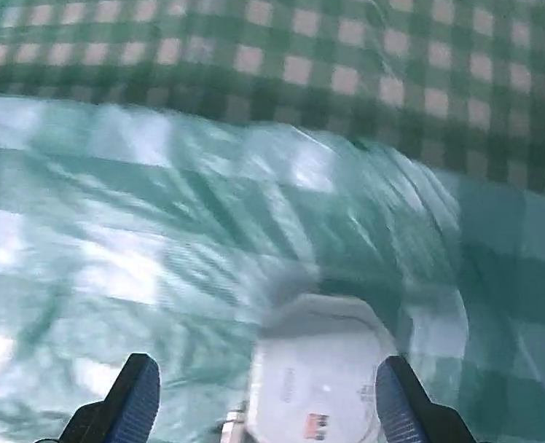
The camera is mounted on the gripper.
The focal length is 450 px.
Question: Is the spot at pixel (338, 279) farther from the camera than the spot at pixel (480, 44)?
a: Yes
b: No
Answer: b

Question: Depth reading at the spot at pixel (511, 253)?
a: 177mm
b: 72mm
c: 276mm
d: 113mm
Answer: a

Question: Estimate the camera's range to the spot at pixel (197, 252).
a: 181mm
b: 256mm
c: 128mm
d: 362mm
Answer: a

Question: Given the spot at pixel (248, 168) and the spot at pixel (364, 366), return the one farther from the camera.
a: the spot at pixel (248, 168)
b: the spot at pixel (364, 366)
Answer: a

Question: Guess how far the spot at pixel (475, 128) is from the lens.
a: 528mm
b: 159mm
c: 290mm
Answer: a

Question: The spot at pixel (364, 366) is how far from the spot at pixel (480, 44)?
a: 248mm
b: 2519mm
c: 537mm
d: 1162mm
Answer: c

